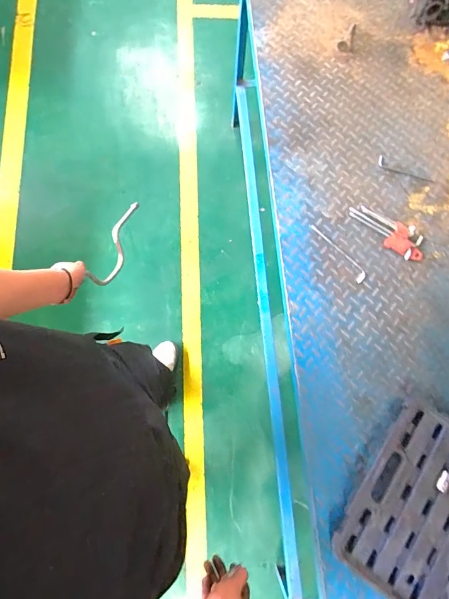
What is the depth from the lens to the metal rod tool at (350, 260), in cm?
92.8
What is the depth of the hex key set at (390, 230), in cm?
93.5
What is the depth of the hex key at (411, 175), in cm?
99.4
